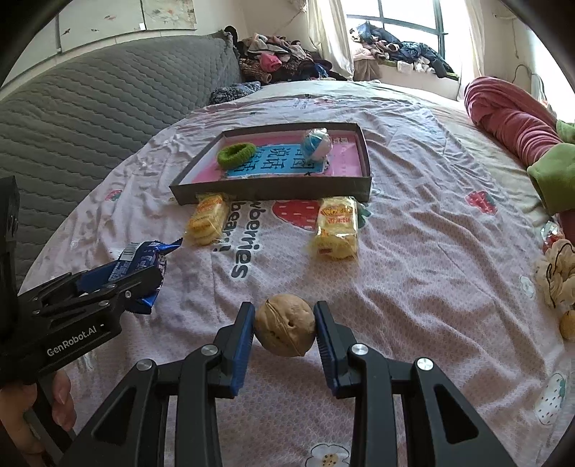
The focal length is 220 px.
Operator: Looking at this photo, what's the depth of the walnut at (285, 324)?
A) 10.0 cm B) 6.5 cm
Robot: A)
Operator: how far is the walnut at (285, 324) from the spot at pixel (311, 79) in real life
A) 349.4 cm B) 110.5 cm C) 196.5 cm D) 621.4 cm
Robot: C)
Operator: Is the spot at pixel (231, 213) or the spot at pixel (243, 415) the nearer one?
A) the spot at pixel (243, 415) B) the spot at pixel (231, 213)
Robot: A)
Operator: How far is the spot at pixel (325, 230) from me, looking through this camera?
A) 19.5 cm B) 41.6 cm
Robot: A)
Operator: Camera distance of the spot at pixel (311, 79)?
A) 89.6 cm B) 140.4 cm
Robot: B)
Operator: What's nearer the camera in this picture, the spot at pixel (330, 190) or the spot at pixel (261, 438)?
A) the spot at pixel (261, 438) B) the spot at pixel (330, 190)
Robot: A)
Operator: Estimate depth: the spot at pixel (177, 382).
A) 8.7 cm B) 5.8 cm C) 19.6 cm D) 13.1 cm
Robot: B)
